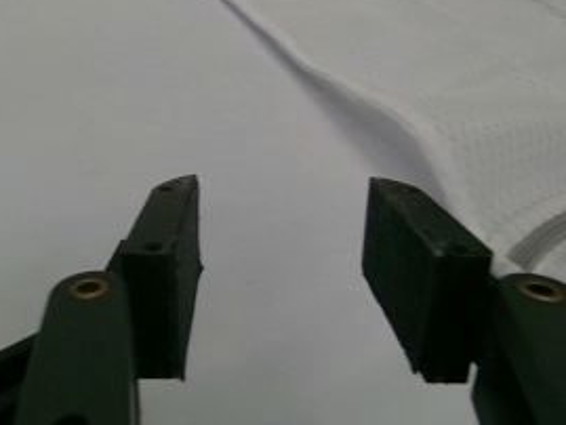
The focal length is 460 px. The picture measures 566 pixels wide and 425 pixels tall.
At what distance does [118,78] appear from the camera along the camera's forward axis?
233 mm

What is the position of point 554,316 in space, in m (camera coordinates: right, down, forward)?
(0.039, 0.015, 0.070)

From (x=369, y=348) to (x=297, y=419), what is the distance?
1.46 inches

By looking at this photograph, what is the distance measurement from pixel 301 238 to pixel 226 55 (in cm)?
13.5

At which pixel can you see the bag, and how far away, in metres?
(527, 112), 0.286 metres

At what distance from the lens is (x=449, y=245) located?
8.1 centimetres

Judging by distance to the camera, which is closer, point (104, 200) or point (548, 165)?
point (104, 200)

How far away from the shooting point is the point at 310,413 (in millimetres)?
144

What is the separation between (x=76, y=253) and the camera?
0.164 m

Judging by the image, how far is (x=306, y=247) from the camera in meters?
0.186

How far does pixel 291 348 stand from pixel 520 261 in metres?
0.110

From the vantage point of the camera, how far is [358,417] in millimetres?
147

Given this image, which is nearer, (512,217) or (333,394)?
(333,394)

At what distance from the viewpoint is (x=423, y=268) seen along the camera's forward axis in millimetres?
83

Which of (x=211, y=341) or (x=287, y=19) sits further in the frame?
(x=287, y=19)

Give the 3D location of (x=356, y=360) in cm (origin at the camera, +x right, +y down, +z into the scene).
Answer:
(2.5, 5.1, 15.9)

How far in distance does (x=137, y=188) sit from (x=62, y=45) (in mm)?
118

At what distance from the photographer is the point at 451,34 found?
33.8cm
